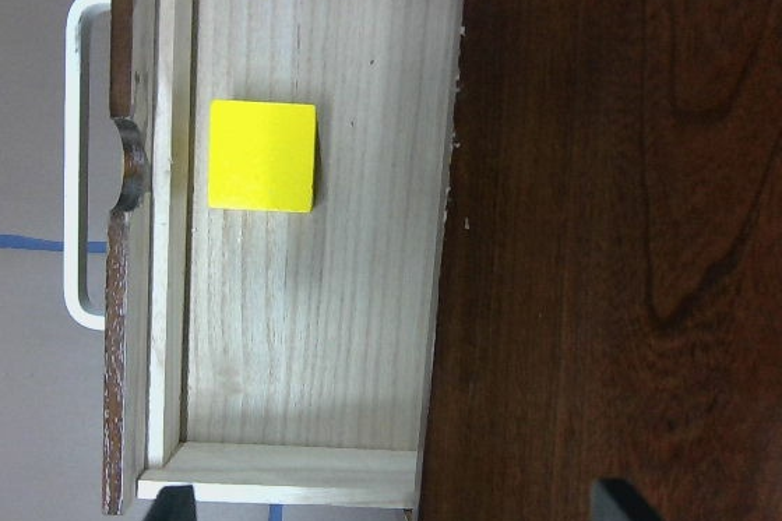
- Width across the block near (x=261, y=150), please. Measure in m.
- My estimate is 0.047 m.
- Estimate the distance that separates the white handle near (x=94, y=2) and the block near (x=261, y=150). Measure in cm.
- I'd say 10.6 cm.
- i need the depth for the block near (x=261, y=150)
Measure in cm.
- Its depth is about 29.5 cm.
